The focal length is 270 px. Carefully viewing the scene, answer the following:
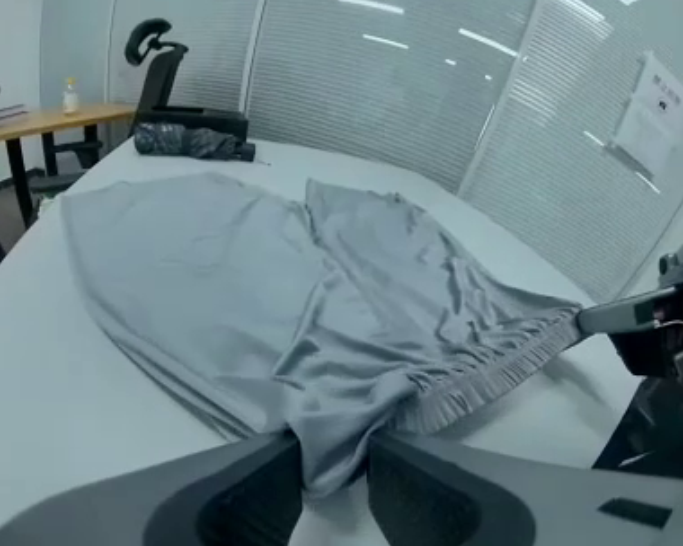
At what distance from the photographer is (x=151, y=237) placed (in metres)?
0.245

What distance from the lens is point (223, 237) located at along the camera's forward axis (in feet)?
0.906

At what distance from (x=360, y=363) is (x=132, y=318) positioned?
6.65 inches

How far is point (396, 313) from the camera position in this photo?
9.85 inches

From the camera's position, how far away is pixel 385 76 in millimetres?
996

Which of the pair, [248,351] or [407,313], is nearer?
[248,351]

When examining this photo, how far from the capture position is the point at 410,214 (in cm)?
51.8

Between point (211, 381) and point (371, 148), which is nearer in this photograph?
point (211, 381)

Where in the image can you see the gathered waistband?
[507, 354]

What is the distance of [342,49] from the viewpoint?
97.5 cm

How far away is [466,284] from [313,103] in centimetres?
113.0

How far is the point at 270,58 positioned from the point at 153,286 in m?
1.309

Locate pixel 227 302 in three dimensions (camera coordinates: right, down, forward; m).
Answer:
(-0.089, 0.022, 0.200)

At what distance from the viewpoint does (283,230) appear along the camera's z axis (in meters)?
0.319

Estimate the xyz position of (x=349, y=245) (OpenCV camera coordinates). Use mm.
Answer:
(10, -34, 334)

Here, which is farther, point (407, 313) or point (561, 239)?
point (561, 239)

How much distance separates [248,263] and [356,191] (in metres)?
0.362

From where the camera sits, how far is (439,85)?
966 mm
